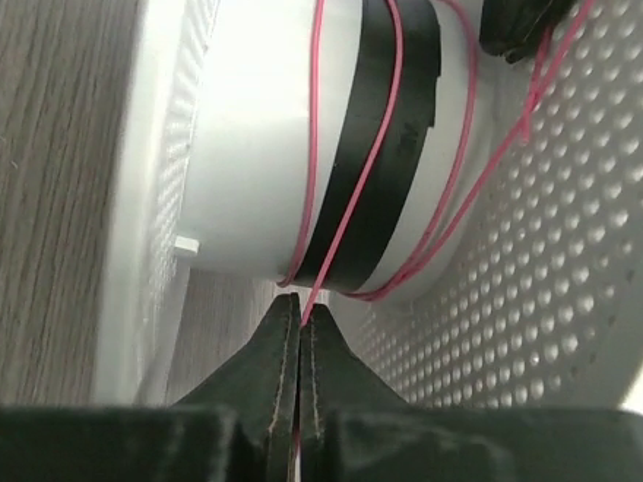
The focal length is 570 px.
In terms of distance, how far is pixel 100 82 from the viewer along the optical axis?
20.9cm

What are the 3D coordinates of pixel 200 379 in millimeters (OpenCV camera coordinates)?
(-50, 57, 237)

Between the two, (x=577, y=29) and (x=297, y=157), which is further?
(x=297, y=157)

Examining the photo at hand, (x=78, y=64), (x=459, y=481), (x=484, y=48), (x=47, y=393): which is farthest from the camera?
(x=78, y=64)

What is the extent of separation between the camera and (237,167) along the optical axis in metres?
0.116

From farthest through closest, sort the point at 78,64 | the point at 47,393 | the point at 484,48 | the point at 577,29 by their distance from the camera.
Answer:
the point at 78,64 > the point at 47,393 > the point at 484,48 > the point at 577,29

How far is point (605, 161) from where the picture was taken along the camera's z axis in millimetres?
83

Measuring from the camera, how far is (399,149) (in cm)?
11.9

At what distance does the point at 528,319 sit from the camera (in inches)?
3.74

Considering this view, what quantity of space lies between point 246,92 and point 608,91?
64 mm

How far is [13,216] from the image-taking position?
17.4 cm

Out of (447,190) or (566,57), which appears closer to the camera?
(566,57)

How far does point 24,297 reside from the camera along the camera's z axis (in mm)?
174

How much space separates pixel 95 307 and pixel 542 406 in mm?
155

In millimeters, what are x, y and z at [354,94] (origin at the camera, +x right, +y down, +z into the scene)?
(7, -30, 116)

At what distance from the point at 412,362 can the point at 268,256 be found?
0.043 meters

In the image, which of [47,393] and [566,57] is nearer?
[566,57]

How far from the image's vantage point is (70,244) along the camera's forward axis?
0.624 feet

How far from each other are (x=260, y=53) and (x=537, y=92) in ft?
0.173

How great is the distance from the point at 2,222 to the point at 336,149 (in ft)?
0.374

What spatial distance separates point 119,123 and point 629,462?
0.696 ft

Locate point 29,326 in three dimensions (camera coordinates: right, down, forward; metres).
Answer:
(-0.090, 0.027, 0.175)

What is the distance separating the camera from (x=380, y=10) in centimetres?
12.2
